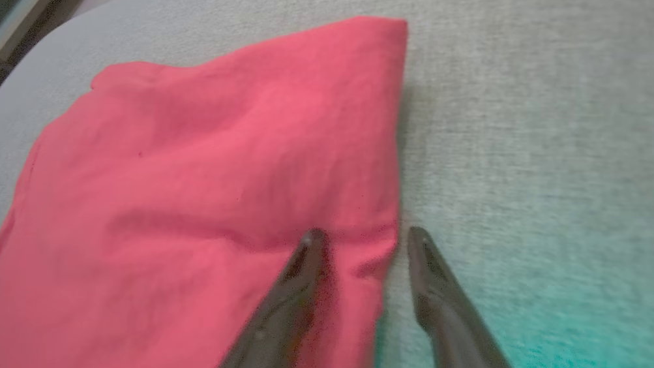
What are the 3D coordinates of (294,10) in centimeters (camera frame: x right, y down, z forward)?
(-1.8, -9.8, 19.2)

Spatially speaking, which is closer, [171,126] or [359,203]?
[359,203]

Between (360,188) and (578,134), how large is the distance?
6.7cm

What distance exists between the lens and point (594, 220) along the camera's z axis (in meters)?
0.08

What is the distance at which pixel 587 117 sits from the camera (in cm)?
9.0

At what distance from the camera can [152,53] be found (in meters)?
0.25

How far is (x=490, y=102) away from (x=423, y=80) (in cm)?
2.8

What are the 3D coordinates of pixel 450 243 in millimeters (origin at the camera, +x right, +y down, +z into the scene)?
(37, 18, 92)

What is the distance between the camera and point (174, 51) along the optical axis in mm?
238

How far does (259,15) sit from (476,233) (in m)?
0.19

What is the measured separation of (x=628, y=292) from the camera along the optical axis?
0.07 metres

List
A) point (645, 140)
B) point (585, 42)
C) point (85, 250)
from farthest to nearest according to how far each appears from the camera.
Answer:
point (85, 250)
point (585, 42)
point (645, 140)

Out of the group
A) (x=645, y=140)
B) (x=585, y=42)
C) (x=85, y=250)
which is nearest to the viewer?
(x=645, y=140)

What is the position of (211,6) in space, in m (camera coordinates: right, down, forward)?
(-0.083, -0.128, 0.251)

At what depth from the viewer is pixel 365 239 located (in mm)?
98

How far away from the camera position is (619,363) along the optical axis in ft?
0.21

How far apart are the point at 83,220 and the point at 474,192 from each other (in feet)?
0.49

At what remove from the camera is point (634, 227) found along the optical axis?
73 millimetres

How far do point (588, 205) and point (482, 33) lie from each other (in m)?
0.08

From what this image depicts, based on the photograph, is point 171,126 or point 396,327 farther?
point 171,126

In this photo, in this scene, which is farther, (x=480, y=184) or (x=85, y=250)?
(x=85, y=250)

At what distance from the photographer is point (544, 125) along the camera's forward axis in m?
0.09

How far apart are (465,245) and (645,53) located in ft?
0.27
